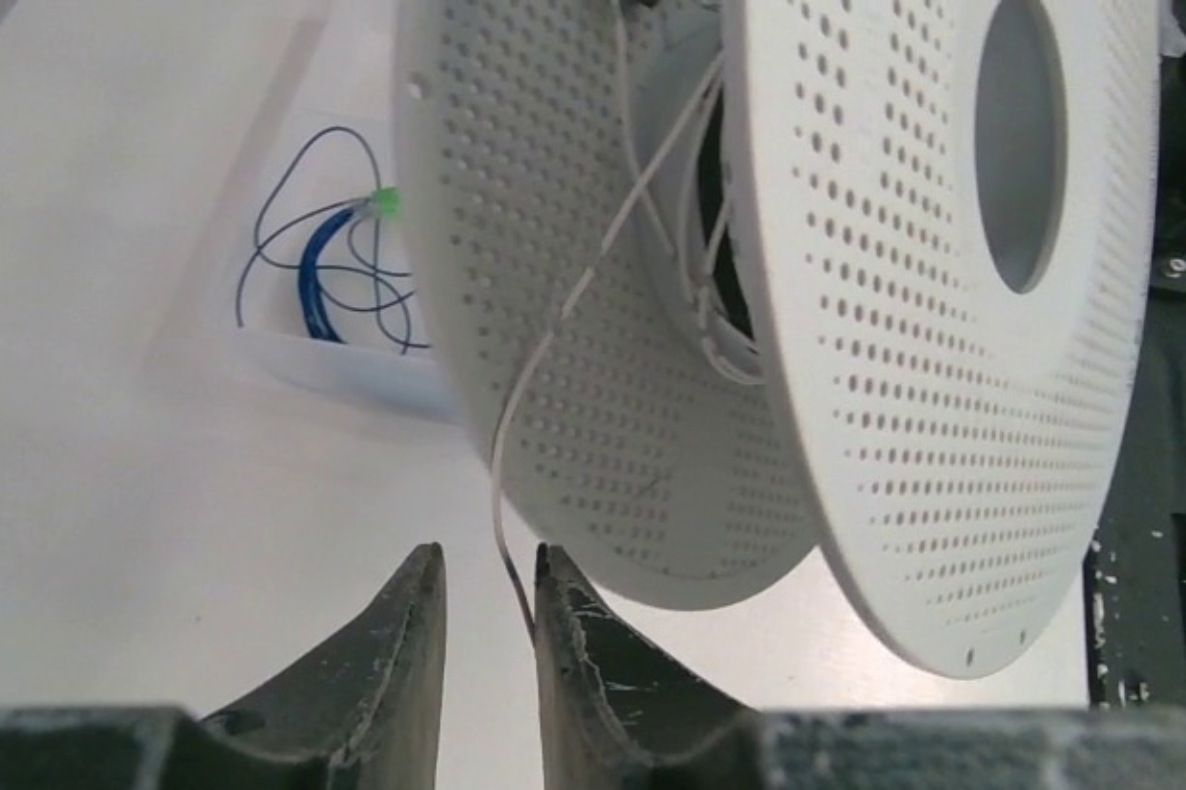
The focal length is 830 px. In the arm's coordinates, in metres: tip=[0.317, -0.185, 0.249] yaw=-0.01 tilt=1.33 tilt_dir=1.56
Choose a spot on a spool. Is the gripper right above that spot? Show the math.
Spool: pixel (910, 385)
Spot straight below the gripper: (501, 739)
Gap right in the picture ≈ 0.063 m
Gap up in the picture ≈ 0.015 m
Picture right, in the arm's axes = (cos(yaw), sin(yaw)) = (cos(-0.01), sin(-0.01)) = (1.000, -0.010)
Picture up, in the arm's axes = (-sin(yaw), cos(yaw)) = (0.010, 1.000)
Move = gap right × picture right + gap up × picture up = 0.063 × (1.000, -0.010) + 0.015 × (0.010, 1.000) = (0.063, 0.014) m
Goal = tip + move = (0.317, -0.185) + (0.063, 0.014) = (0.380, -0.171) m
Distance to move = √(0.063² + 0.014²) = 0.065 m
Lined up (within 0.02 m)? 0.065 ≥ 0.02, so no
